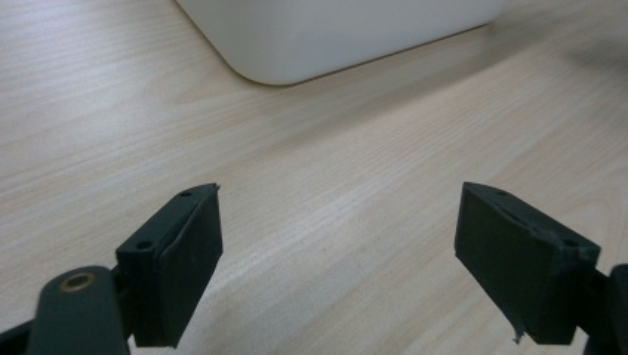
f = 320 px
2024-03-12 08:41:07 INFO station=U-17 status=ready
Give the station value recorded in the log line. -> U-17
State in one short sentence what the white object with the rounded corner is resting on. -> The white object is on the table.
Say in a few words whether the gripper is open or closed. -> It is open.
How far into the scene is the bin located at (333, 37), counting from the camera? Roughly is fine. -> 18 cm.
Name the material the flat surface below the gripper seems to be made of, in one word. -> Wood
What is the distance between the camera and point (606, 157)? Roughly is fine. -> 20 cm.
